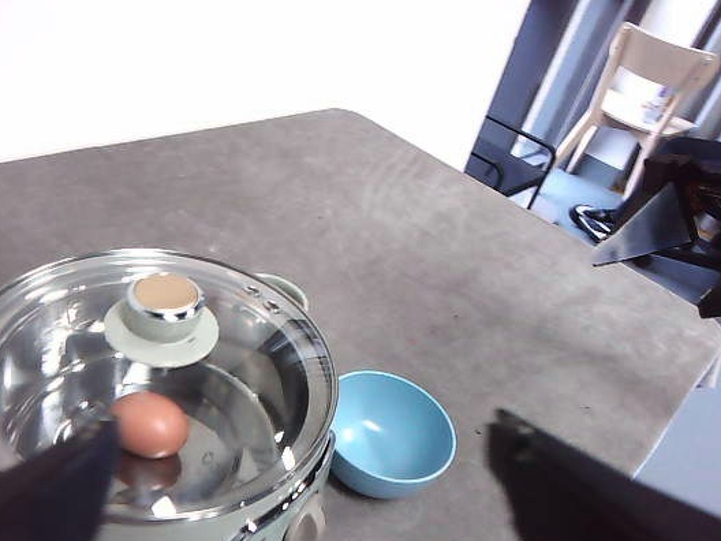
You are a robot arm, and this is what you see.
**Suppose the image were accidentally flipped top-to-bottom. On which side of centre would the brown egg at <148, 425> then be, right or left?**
left

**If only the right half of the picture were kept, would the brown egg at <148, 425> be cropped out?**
yes

